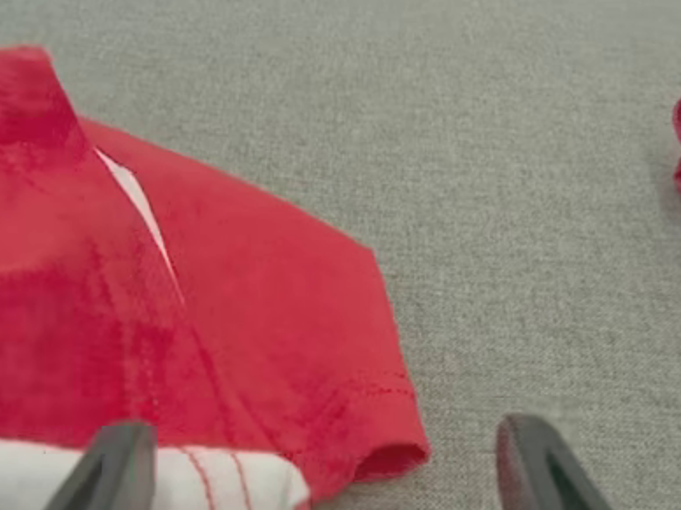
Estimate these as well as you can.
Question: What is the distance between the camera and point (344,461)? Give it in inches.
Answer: 6

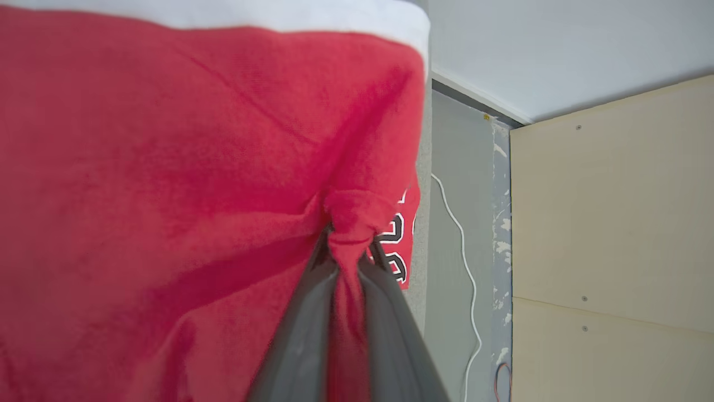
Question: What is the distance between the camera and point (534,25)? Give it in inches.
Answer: 20

